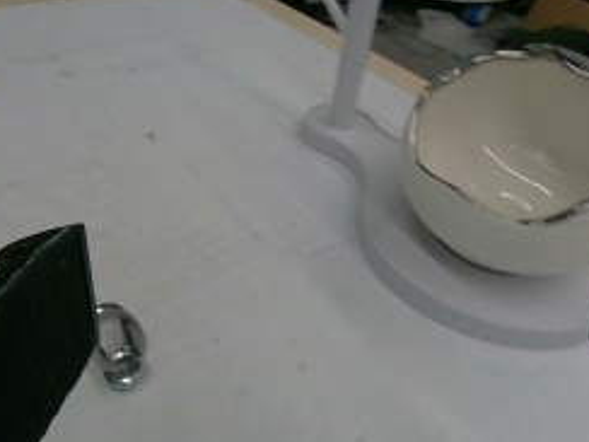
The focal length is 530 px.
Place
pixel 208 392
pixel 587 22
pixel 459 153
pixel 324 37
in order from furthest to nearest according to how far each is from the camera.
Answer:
pixel 587 22 → pixel 324 37 → pixel 459 153 → pixel 208 392

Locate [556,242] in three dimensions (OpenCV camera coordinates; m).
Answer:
(0.123, 0.010, 0.248)

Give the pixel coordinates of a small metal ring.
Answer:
(119,349)

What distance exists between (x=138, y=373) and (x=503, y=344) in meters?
0.186

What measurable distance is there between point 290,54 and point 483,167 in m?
0.276

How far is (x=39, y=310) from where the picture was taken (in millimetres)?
72

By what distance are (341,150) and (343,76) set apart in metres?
0.055

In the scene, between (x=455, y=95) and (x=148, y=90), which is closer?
(x=455, y=95)

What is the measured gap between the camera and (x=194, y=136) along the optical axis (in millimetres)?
402

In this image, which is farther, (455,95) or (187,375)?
(455,95)

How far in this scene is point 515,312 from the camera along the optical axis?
281 millimetres

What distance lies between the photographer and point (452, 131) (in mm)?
325

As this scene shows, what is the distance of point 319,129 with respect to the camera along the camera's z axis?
40.6 centimetres

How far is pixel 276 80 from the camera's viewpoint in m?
0.492

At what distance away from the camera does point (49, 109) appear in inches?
15.96

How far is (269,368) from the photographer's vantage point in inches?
9.93

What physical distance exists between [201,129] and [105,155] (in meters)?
0.079

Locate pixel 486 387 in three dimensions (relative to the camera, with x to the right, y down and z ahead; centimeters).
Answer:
(9.4, 8.2, 25.9)
